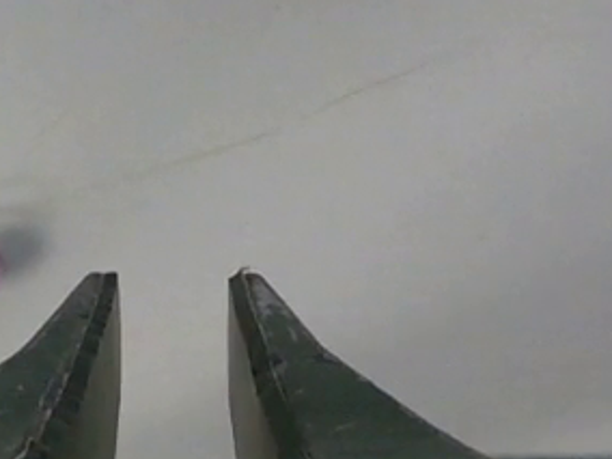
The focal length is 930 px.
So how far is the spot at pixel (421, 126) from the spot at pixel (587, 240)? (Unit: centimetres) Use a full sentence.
The real-world distance between the spot at pixel (421, 126) and the spot at pixel (587, 240) is approximately 7.6 centimeters.
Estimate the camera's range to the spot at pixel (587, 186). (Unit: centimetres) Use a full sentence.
The depth of the spot at pixel (587, 186) is 33.1 centimeters.
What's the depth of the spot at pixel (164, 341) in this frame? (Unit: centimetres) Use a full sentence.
The distance between the lens and the spot at pixel (164, 341) is 32.1 centimeters.
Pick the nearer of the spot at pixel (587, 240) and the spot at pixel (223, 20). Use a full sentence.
Of the spot at pixel (587, 240) and the spot at pixel (223, 20), the shallower in depth is the spot at pixel (223, 20).
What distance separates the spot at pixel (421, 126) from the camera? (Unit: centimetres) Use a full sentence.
As far as I can tell, the spot at pixel (421, 126) is 31.0 centimeters from the camera.
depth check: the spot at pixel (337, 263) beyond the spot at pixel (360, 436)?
Yep.
